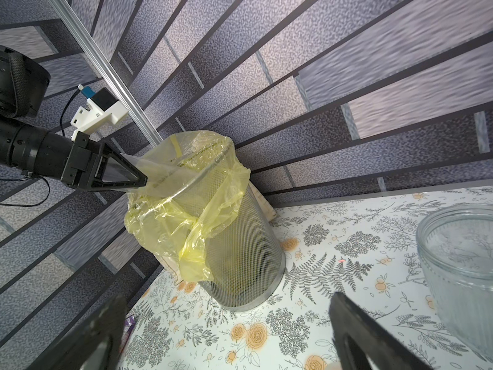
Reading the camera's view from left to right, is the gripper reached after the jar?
no
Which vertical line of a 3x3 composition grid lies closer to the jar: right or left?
right
